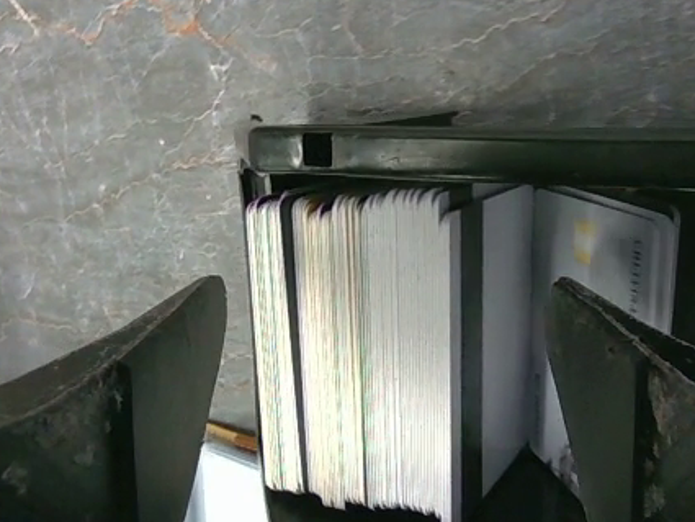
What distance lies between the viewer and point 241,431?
0.270 m

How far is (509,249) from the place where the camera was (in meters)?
0.166

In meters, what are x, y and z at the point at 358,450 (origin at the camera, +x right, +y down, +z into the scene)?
(0.003, 0.050, 0.173)

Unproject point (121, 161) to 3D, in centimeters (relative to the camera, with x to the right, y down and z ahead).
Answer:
(-9.1, -4.1, 26.4)

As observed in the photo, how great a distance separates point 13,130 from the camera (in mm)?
289

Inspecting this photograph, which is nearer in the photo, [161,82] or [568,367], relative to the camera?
[568,367]

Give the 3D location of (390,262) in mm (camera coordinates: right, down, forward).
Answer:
(11, 0, 156)

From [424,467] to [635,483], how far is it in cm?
7.7

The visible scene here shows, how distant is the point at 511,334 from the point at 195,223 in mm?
136

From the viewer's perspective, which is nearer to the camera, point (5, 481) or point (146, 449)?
point (5, 481)

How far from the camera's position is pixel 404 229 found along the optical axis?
15.1 cm

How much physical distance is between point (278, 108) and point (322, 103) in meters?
0.018

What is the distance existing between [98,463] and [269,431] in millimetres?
101

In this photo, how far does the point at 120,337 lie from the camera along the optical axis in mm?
110

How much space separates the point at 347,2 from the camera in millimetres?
203

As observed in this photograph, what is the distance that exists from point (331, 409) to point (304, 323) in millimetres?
24

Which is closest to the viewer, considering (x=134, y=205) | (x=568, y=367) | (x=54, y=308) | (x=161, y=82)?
(x=568, y=367)

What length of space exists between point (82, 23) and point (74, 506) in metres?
0.225

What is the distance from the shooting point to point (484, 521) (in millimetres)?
171

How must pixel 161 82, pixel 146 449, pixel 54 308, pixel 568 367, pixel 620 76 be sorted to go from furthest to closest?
pixel 54 308 > pixel 161 82 > pixel 620 76 > pixel 568 367 > pixel 146 449

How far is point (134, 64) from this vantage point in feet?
0.816

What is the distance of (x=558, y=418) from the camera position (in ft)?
0.585

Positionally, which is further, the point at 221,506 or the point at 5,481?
the point at 221,506
